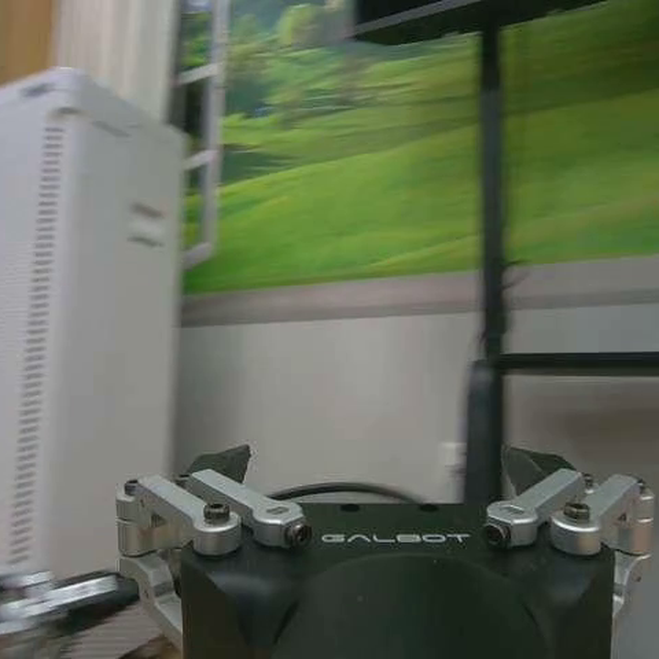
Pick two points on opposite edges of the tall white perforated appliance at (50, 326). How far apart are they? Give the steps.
True span ≈ 79.0 cm
Edge pixels: (50, 72), (50, 567)
Apparent span = 567 - 72 = 495 px
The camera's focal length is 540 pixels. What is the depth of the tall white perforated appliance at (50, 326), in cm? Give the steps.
Distance = focal length × true span / apparent span = 540 × 79.0 / 495 = 86.2 cm
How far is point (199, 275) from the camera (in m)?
1.383
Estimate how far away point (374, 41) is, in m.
0.933
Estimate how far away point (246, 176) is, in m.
1.345
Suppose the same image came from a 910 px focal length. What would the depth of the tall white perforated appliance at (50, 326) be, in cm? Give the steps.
Distance = focal length × true span / apparent span = 910 × 79.0 / 495 = 145.2 cm
